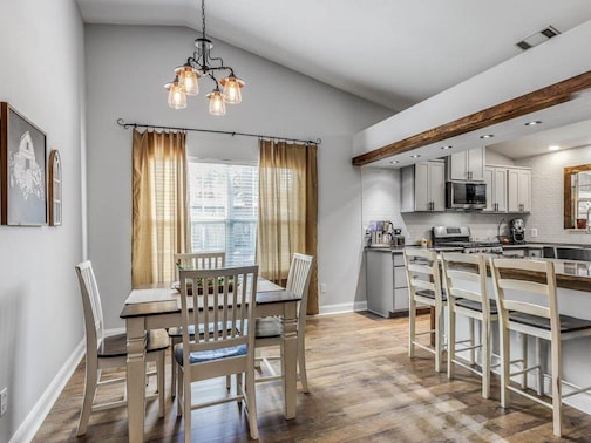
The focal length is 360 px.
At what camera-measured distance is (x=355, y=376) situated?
9.81 feet

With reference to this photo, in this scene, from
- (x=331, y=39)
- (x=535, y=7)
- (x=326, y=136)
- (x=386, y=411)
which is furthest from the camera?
(x=326, y=136)

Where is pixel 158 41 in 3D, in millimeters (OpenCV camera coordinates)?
(-1619, -2138, 4444)

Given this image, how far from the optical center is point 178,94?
2.49 meters

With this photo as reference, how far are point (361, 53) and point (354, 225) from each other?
2.27m

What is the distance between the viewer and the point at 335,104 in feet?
17.2

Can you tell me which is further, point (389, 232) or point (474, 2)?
point (389, 232)

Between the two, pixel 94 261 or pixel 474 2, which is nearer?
pixel 474 2

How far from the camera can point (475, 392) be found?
8.74 ft

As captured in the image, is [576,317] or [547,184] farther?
[547,184]

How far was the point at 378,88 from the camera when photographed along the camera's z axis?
498 centimetres

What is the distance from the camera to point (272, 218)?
4761mm

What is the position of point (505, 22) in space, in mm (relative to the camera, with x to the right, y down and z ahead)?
(1850, -1740, 3174)

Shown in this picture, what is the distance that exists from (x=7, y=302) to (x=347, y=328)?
10.9ft

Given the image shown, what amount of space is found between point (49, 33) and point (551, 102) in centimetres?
376

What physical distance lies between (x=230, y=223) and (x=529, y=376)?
11.4ft

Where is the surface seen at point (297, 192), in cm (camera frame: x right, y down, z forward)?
(3, -38, 490)

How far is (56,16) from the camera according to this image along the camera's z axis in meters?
3.10

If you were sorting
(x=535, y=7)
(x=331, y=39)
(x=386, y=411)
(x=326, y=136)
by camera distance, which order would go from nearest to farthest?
(x=386, y=411) < (x=535, y=7) < (x=331, y=39) < (x=326, y=136)

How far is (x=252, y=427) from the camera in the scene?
2149 millimetres

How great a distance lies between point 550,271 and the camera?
207cm

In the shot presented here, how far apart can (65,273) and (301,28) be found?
3.40m

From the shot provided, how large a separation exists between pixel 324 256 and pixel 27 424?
3610 mm
